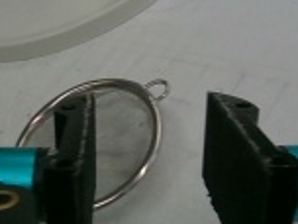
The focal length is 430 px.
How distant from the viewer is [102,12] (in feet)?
0.827

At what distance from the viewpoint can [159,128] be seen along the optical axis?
0.176m

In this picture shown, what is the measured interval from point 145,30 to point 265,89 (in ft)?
0.283

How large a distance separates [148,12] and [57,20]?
0.187 ft

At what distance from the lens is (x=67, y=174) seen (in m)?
0.075

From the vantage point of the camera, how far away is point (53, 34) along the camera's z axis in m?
0.253

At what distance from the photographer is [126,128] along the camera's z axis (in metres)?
0.195

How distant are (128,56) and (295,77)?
0.088 meters

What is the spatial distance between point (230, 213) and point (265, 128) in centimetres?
9.1

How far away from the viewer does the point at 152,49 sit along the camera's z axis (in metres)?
0.231

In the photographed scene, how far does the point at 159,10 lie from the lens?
0.836 ft

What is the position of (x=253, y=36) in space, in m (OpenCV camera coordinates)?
(0.050, -0.037, 0.212)

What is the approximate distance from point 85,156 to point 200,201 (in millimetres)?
84

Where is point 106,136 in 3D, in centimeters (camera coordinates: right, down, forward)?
(-2.0, 1.1, 19.5)

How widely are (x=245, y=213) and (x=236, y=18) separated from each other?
164 millimetres

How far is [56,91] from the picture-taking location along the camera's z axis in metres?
0.232

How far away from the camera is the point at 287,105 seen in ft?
0.581

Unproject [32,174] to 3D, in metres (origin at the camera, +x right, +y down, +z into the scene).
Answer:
(-0.022, 0.012, 0.079)
